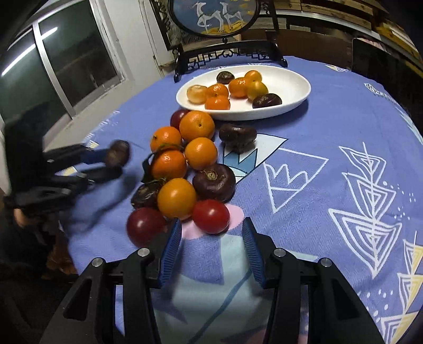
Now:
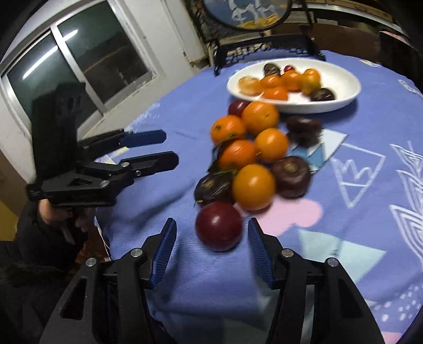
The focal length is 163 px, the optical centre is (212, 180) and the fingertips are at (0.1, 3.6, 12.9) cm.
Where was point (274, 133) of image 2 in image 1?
[203, 143]
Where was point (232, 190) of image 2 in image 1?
[159, 196]
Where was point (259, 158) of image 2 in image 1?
[190, 166]
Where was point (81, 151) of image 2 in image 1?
[47, 165]
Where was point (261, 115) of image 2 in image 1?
[195, 124]
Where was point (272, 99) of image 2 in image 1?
[211, 108]
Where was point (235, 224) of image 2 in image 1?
[158, 228]
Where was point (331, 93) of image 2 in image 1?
[276, 98]
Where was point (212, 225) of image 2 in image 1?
[137, 228]
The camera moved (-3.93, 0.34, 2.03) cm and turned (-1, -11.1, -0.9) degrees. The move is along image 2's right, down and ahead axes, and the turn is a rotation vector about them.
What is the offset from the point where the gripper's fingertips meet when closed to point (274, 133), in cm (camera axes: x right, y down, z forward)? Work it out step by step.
Same point in image 1: (203, 143)
Lens distortion: too large to triangulate
Estimated depth ~ 15.0 cm
Right of the camera ~ 6.2 cm
Down from the camera ~ -4.7 cm
From the fingertips = (right, down, depth) - fingertips = (6.2, -4.7, 15.0) - (0.1, 3.6, 12.9) = (6.1, -8.3, 2.1) cm
Would the fingertips close on that exact spot? no
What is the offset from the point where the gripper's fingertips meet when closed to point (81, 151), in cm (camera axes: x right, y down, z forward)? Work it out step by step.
Same point in image 1: (47, 165)
Lens distortion: too large to triangulate
Estimated depth ~ 14.1 cm
Right of the camera ~ -15.1 cm
Down from the camera ~ -3.3 cm
From the fingertips = (right, down, depth) - fingertips = (-15.1, -3.3, 14.1) - (0.1, 3.6, 12.9) = (-15.2, -6.9, 1.2) cm
Would the fingertips close on that exact spot? no
